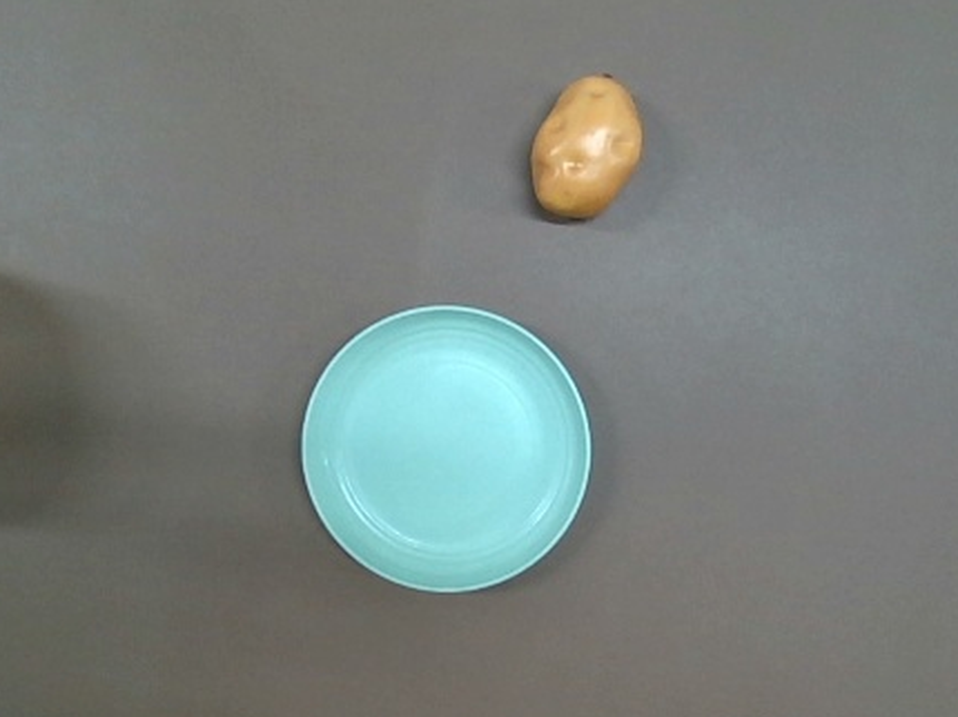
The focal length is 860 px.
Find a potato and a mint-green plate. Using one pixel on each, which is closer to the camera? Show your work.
Potato: pixel (584, 156), depth ≈ 54.4 cm
Mint-green plate: pixel (446, 450), depth ≈ 60.4 cm
Compare the depths: 54.4 < 60.4
Closer to the camera: potato
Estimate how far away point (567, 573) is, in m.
0.621
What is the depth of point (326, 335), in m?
0.604
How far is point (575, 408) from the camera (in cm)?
58.9
